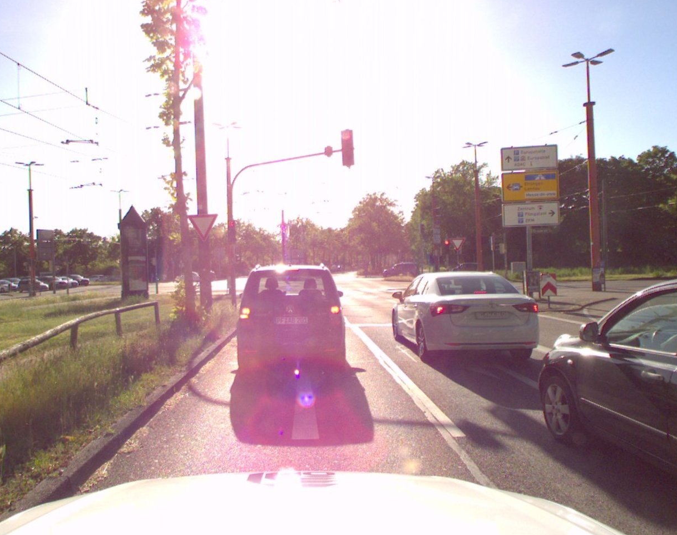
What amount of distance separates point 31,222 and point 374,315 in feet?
142

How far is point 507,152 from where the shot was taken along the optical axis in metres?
23.1

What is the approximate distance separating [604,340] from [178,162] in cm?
1005

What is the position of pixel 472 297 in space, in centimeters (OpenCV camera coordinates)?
(196, 45, 841)

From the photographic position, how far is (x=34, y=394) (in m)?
4.75

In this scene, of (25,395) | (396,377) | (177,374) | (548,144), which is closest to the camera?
(25,395)

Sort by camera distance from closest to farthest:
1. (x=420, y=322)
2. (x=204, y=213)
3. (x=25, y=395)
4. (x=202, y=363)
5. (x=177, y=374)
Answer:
(x=25, y=395) < (x=177, y=374) < (x=202, y=363) < (x=420, y=322) < (x=204, y=213)

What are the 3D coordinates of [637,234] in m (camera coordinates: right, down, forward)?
(34.98, -3.83, 68.45)

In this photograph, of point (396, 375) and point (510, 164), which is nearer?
point (396, 375)

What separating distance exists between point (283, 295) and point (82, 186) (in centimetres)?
1549

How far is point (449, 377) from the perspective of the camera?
780 centimetres

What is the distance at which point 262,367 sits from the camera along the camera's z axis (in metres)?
8.48

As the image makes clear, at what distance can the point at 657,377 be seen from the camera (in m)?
3.70

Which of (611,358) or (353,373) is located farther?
(353,373)

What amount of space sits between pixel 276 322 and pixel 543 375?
13.2ft

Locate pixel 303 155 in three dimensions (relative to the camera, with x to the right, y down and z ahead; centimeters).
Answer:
(-125, -359, 1759)

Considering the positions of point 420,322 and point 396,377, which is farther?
point 420,322

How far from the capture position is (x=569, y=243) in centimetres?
6833

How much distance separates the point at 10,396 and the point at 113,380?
1.28m

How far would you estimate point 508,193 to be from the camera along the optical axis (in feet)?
75.8

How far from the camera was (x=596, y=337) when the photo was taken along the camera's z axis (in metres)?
4.58

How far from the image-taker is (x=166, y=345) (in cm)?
919

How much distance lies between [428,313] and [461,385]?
1.81 m
